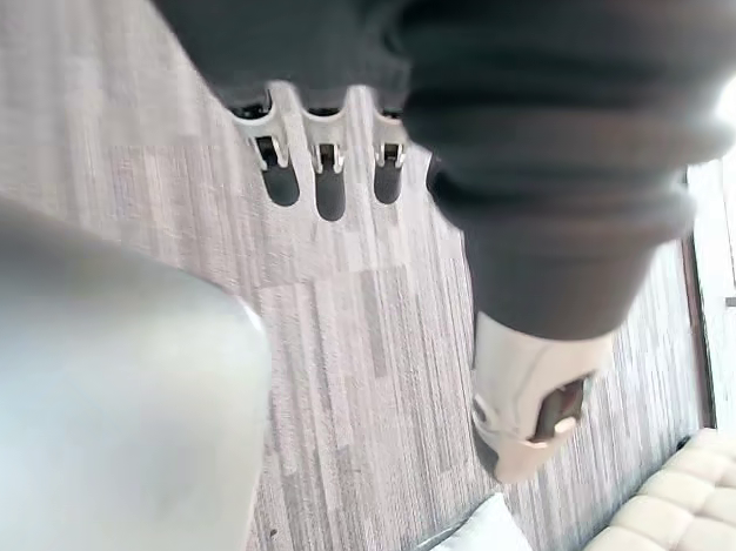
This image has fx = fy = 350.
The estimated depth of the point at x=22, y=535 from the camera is 87 mm.
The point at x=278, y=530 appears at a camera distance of 557 mm.
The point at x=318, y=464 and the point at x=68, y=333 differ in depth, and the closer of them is the point at x=68, y=333.
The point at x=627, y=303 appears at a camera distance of 60 mm.
